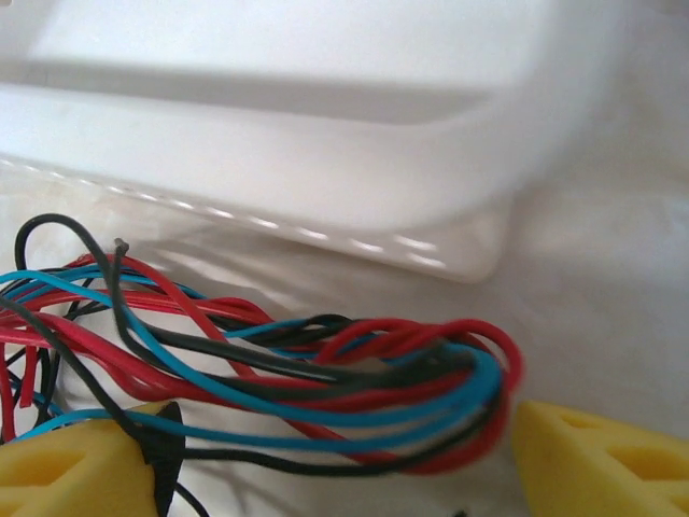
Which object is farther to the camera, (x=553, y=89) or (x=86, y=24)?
(x=86, y=24)

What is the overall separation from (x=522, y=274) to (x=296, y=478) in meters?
0.080

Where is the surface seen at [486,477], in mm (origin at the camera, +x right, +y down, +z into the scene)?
(33, 51, 99)

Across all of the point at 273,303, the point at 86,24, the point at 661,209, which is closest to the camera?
the point at 661,209

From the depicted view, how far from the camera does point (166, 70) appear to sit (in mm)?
173

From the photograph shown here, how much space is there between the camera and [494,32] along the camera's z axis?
129 millimetres

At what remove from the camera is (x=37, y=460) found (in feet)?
0.233

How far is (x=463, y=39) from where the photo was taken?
132 millimetres

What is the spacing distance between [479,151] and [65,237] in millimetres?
158

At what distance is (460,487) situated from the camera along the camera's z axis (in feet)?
0.328

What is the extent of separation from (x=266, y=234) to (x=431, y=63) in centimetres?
7.5

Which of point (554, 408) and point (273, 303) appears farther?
point (273, 303)

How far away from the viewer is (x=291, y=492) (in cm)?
11.2

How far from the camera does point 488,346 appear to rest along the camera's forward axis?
10.5cm

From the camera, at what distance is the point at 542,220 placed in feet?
0.366

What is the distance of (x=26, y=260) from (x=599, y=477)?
20.2 centimetres

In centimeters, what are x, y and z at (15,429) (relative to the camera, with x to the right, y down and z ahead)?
(-11.5, 5.8, 14.6)
